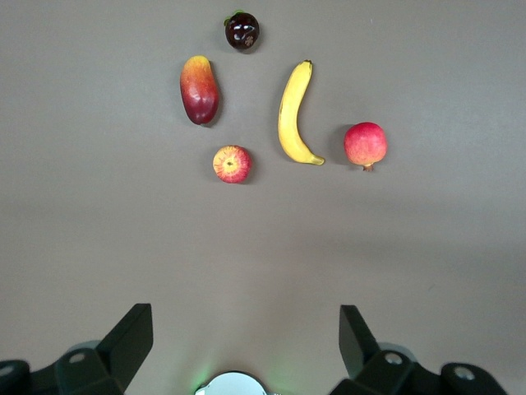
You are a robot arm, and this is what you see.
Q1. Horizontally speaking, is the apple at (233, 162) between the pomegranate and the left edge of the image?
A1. Yes.

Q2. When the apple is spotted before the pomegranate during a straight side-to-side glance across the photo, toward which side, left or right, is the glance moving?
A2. Right.

